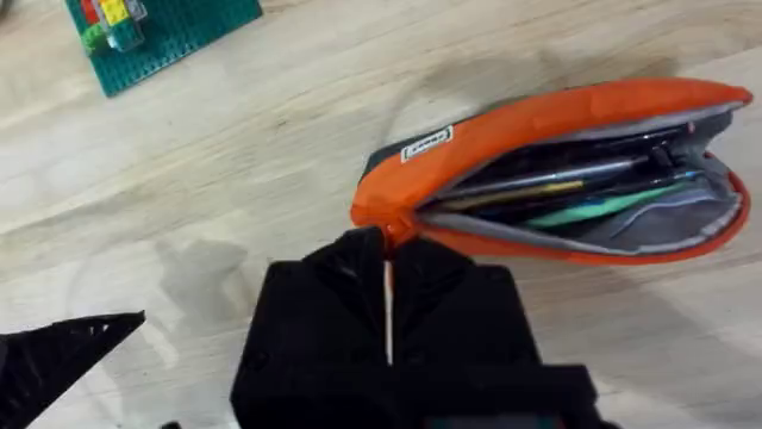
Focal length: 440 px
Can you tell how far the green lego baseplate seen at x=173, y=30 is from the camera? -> From where the picture was taken, the green lego baseplate seen at x=173, y=30 is about 35.6 cm away.
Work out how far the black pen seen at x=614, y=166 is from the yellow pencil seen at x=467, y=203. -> From the black pen seen at x=614, y=166 to the yellow pencil seen at x=467, y=203 it is 9.3 cm.
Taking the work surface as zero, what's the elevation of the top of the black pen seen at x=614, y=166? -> Measured up from the work surface, the highest point of the black pen seen at x=614, y=166 is at 5.6 cm.
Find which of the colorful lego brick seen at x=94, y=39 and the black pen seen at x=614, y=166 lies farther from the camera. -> Depth comparison of the colorful lego brick seen at x=94, y=39 and the black pen seen at x=614, y=166: the farther is the colorful lego brick.
